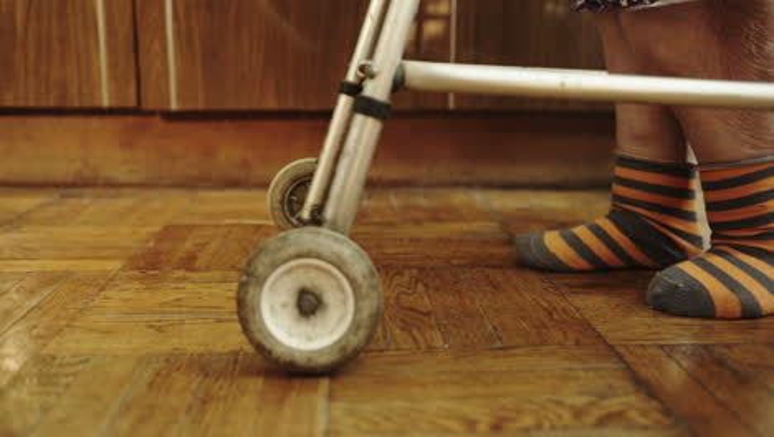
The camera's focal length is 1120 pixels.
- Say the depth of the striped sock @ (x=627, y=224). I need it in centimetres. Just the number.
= 127
